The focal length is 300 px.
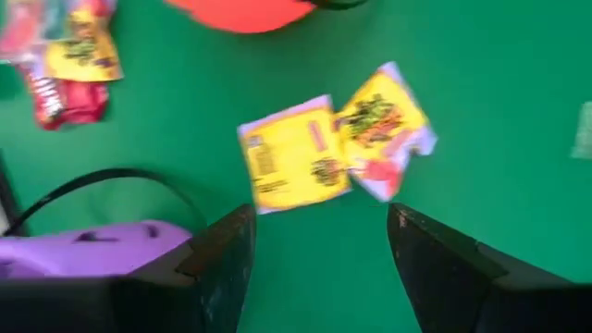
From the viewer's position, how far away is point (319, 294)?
251mm

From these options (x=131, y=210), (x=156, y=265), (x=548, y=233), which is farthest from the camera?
(x=131, y=210)

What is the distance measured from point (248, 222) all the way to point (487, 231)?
0.213m

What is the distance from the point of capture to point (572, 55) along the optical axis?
0.209 meters

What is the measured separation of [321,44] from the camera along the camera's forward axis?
0.241 meters

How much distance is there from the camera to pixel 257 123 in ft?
0.813

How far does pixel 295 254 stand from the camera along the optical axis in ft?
0.829

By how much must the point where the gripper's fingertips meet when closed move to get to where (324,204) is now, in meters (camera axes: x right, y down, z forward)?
(0.014, 0.013, 0.137)

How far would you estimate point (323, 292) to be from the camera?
250 millimetres

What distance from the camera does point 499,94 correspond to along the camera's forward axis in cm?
21.9

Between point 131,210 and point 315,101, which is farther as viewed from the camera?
point 131,210

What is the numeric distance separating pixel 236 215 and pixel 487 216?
8.37 inches

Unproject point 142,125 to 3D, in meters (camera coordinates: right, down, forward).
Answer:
(-0.139, -0.037, 0.273)

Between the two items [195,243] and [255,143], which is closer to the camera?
[195,243]

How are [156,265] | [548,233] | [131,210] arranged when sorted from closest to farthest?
[156,265], [548,233], [131,210]

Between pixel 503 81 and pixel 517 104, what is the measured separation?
0.064 ft

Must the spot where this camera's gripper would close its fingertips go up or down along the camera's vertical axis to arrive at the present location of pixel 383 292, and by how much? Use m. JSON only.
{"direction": "down", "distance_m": 0.084}

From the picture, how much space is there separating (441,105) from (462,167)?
5.0 cm

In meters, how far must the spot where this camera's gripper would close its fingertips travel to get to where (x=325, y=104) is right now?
0.139

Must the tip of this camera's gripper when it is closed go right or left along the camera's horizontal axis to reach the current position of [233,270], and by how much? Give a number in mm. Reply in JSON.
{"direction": "left", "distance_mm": 26}

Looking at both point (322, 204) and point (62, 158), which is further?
point (62, 158)

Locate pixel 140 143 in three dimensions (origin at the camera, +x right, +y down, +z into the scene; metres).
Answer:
(-0.142, -0.021, 0.275)

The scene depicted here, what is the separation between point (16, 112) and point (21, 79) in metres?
0.034

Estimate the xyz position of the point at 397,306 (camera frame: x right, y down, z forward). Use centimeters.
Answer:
(8.3, 11.3, 23.9)

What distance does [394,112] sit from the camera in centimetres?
22.3

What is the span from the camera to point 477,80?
0.725 feet

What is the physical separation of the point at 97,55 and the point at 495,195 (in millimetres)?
349
